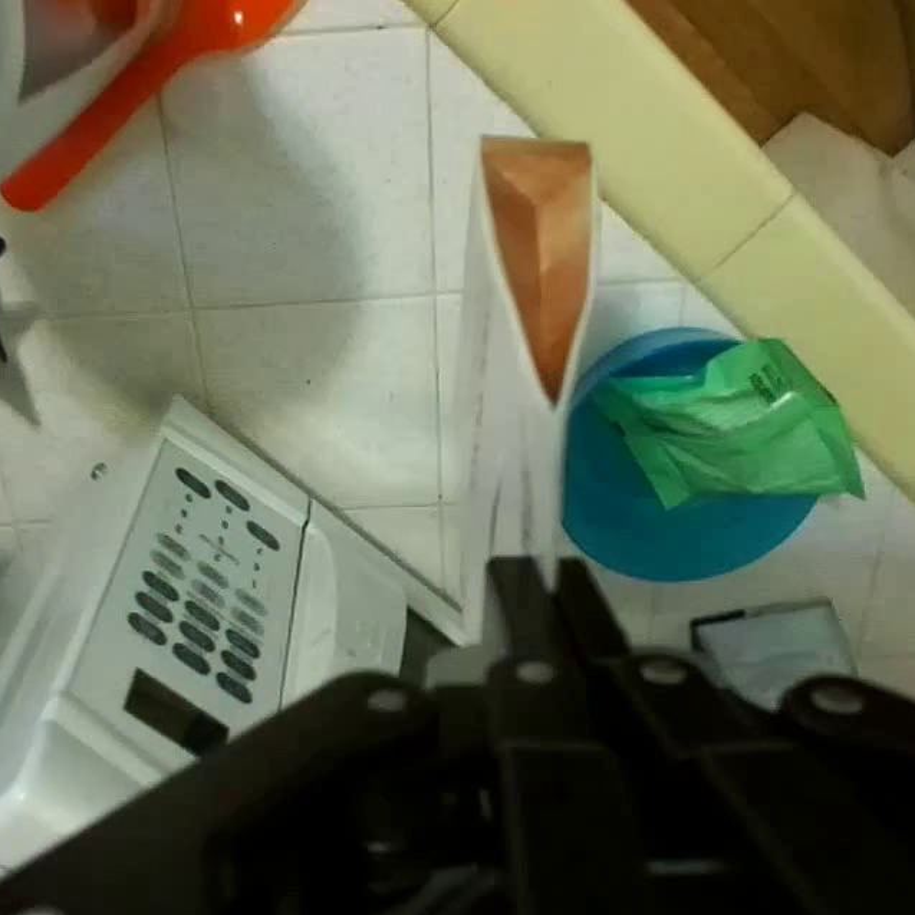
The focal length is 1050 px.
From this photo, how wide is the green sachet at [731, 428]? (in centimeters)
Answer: Roughly 10 centimeters.
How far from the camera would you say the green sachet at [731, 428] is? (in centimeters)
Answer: It's 44 centimeters away.
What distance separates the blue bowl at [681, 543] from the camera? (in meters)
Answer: I'd estimate 0.49 meters.
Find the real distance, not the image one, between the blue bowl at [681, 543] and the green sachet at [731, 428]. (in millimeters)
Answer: It's about 74 millimeters.
